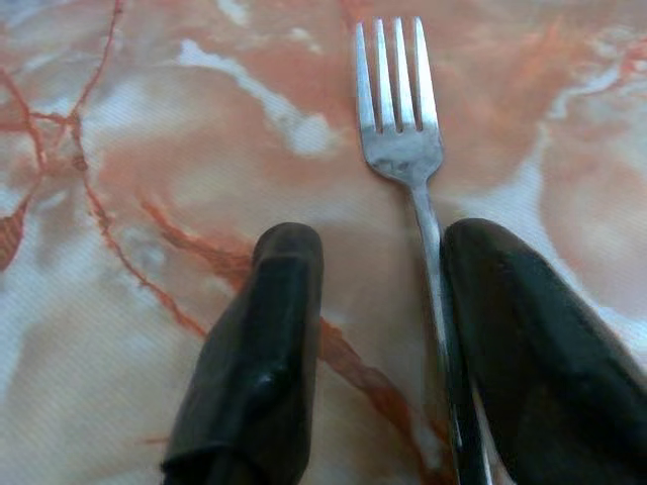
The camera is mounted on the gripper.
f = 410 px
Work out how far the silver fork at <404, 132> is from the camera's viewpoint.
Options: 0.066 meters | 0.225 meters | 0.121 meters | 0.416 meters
0.121 meters

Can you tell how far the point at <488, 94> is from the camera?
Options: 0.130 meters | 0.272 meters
0.130 meters

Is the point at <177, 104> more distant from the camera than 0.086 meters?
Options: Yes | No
Yes

